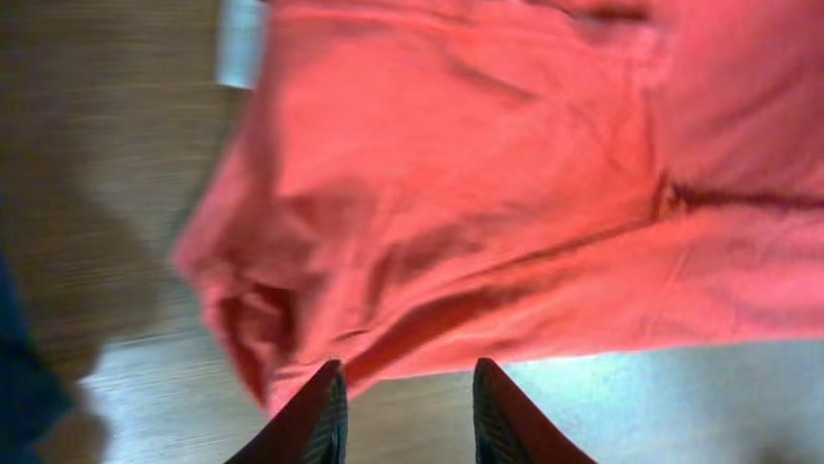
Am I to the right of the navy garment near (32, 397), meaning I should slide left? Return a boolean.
True
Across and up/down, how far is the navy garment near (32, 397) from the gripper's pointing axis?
16.1 cm to the left; 6.8 cm down
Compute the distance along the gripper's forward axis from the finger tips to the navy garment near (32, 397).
Approx. 5.6 cm
